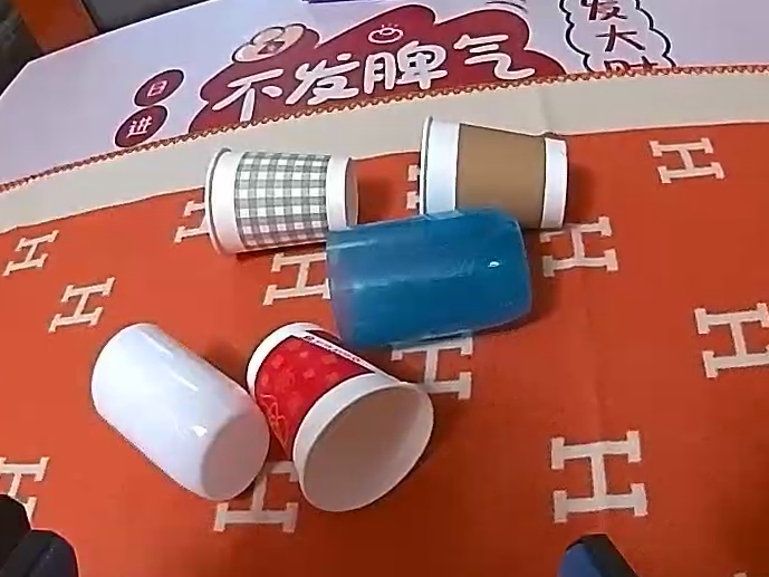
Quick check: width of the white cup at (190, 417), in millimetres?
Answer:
Approximately 59 mm.
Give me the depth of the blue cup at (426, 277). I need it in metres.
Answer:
I'd estimate 0.351 m.
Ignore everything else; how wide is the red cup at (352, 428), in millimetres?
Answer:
Approximately 63 mm.
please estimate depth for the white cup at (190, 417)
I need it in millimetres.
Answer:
Close to 334 mm.
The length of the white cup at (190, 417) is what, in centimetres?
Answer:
10.9 cm end to end.
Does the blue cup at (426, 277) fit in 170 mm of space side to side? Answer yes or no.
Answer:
Yes.
